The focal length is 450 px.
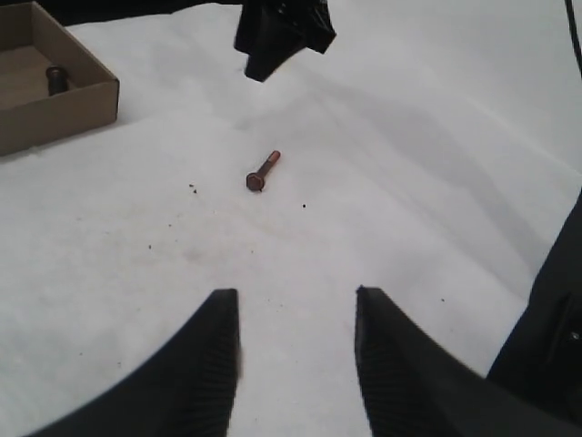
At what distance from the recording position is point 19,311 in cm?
30.9

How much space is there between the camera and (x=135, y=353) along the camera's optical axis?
1.032 feet

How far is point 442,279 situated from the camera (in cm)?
46.3

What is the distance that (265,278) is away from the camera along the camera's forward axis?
39.3cm

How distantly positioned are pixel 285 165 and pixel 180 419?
0.45 m

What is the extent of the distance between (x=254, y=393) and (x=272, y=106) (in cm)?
36.8

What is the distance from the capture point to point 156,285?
0.35 m

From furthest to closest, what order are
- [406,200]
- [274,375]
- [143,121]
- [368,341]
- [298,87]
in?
[298,87], [406,200], [143,121], [274,375], [368,341]

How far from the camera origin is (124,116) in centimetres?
47.8

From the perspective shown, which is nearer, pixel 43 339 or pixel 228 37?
pixel 43 339

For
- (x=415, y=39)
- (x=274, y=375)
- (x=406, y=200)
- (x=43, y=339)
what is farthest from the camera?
(x=415, y=39)

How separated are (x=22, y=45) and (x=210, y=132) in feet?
0.73

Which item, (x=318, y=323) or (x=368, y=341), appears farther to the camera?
(x=318, y=323)

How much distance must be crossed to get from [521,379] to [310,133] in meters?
0.34

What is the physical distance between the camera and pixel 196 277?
0.37 meters

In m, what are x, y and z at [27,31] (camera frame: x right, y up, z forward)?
(-0.284, 0.181, 0.488)

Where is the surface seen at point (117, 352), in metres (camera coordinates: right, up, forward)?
(-0.120, -0.105, 0.311)

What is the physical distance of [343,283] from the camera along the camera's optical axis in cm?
41.7

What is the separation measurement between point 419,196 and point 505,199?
14.2 cm

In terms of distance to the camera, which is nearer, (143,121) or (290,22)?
(290,22)

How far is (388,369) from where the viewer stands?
0.09m

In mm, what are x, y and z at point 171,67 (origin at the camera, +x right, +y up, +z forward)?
(-151, 165, 566)

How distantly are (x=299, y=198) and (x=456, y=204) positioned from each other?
215 mm
